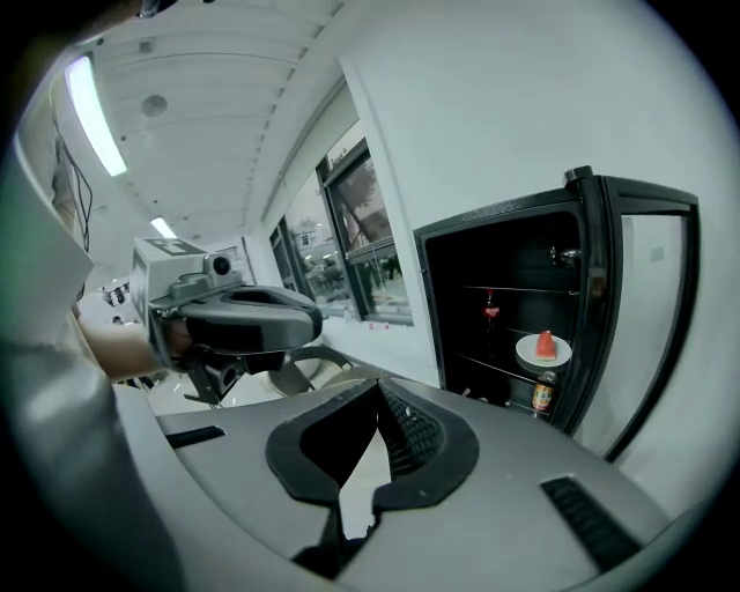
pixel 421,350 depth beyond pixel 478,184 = 0.5 metres
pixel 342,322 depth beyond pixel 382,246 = 0.7 metres
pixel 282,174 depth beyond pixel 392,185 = 1.2 metres
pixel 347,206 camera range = 1.5 metres
